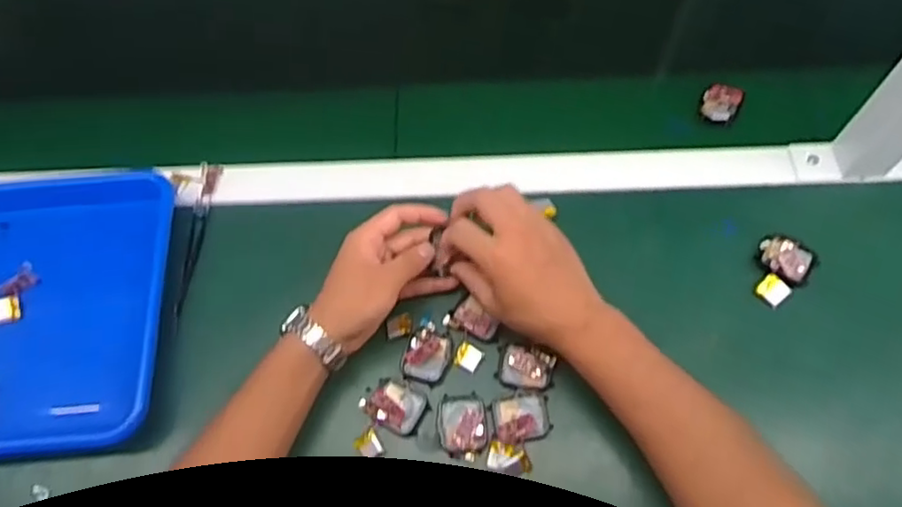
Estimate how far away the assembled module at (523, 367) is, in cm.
52.9
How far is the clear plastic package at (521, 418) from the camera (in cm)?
51.1
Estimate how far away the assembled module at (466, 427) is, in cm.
51.3
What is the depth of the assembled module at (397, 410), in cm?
52.0
